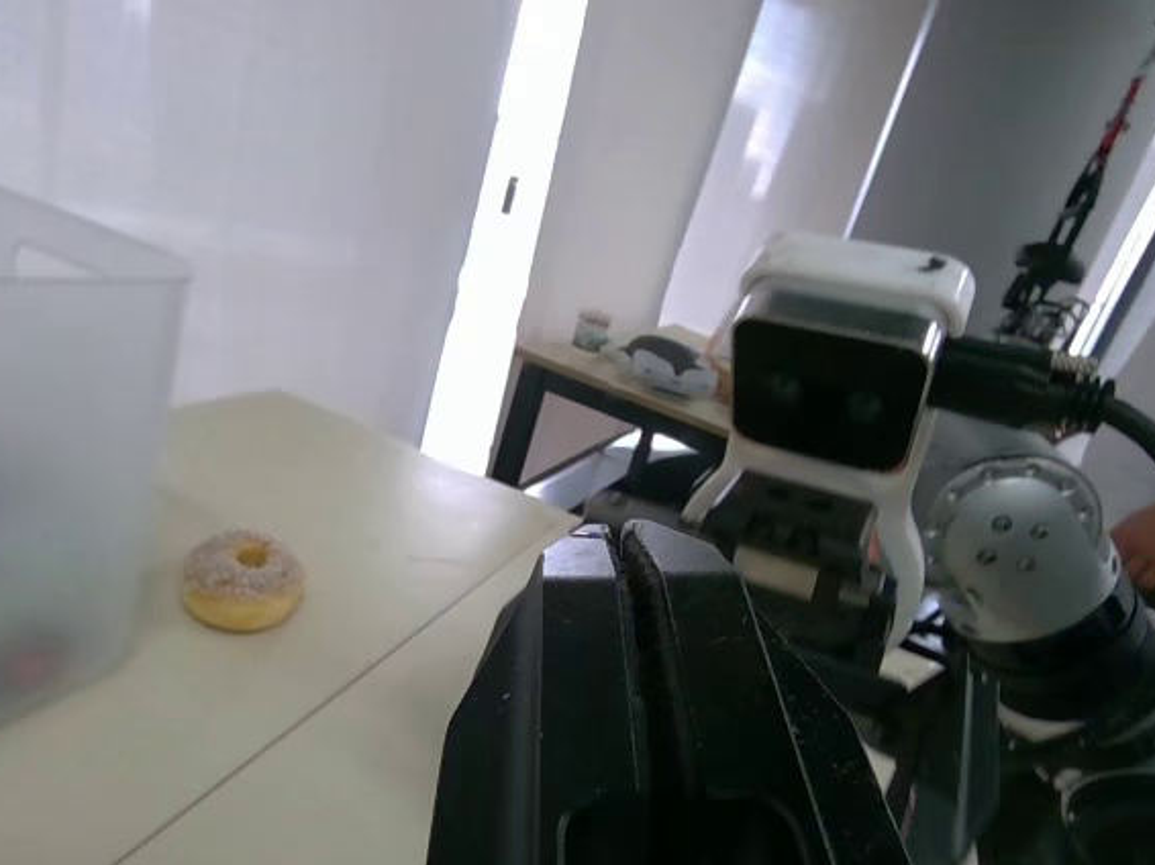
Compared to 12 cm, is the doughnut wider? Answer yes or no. No.
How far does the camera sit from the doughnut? Roughly 49.1 cm.
